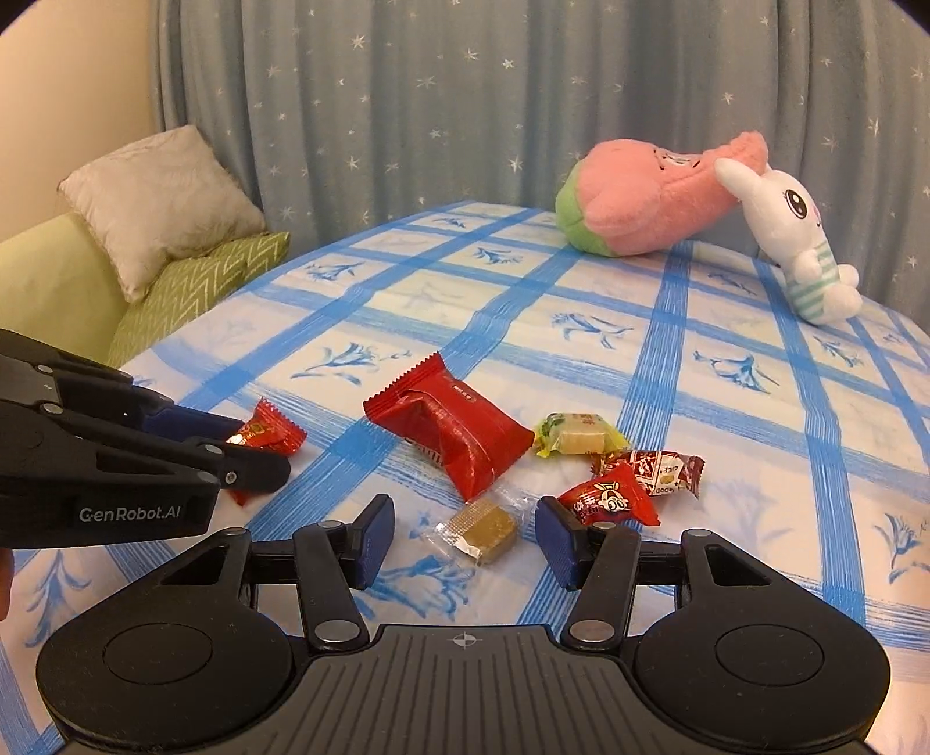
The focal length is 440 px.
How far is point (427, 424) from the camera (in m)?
0.17
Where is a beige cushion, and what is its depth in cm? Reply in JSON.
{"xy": [156, 200], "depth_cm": 70.8}
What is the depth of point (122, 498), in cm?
7.6
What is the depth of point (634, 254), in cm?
42.8
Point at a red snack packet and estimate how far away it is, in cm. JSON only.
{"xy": [428, 407], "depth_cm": 17.3}
